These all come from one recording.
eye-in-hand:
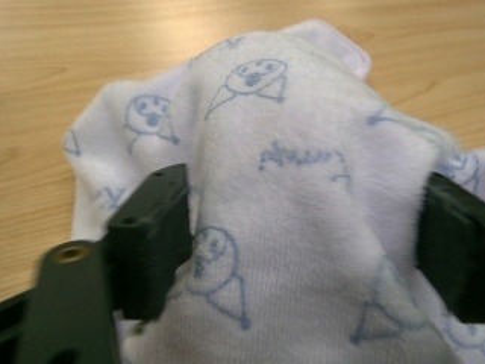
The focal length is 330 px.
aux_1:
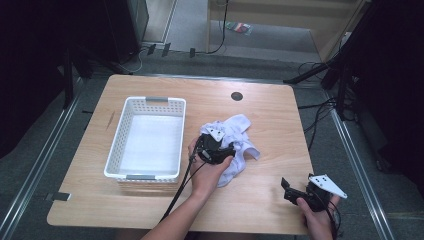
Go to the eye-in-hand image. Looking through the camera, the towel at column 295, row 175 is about 0.074 m away.
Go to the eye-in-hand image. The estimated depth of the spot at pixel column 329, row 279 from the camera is 0.069 m.
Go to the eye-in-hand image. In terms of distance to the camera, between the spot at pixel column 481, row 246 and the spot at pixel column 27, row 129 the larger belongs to the spot at pixel column 27, row 129.
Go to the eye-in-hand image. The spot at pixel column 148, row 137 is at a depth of 0.114 m.
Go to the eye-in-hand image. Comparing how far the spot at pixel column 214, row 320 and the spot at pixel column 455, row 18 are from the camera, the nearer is the spot at pixel column 214, row 320.
